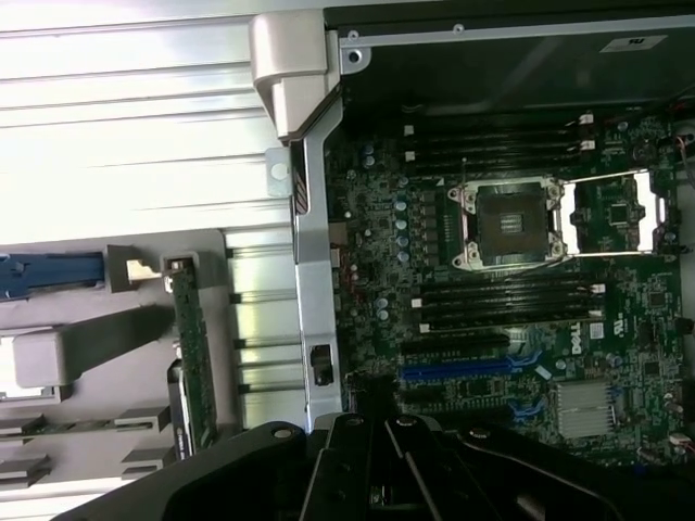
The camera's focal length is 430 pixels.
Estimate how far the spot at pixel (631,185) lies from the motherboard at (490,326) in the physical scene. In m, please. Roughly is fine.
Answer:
Approximately 0.15 m
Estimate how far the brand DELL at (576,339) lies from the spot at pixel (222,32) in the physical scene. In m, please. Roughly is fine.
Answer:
Approximately 0.40 m
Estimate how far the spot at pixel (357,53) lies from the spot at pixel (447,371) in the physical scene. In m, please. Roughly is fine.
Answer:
Approximately 0.25 m
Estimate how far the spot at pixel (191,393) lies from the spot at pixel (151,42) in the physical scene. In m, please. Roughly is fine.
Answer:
Approximately 0.29 m
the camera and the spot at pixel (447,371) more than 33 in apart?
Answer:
No
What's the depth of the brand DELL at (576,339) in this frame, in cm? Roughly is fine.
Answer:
Approximately 36 cm
